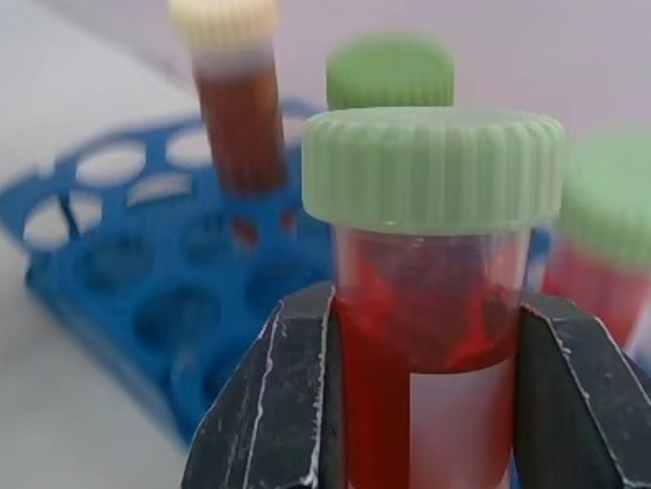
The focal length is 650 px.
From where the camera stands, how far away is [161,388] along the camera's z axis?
0.195m

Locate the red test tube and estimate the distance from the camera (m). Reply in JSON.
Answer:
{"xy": [423, 307], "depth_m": 0.078}

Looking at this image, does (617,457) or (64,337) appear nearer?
(617,457)

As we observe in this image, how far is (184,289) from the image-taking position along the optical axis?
218mm

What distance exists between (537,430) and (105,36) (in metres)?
0.434

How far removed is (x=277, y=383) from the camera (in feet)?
0.230

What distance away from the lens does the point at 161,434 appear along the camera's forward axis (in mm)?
234

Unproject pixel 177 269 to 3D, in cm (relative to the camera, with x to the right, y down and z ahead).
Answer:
(-5.0, 0.9, 22.4)

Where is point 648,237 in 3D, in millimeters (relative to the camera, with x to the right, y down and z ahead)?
(68, -2, 132)

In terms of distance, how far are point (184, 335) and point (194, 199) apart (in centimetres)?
6.3

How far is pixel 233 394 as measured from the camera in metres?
0.070

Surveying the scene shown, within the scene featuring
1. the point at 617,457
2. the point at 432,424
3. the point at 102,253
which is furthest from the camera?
the point at 102,253

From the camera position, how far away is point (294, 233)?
23.5 cm

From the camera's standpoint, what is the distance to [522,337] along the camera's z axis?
0.283 ft

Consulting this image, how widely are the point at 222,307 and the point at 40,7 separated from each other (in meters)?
0.378

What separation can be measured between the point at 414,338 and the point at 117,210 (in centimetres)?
19.1

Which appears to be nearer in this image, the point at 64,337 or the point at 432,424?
the point at 432,424

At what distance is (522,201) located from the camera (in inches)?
2.83
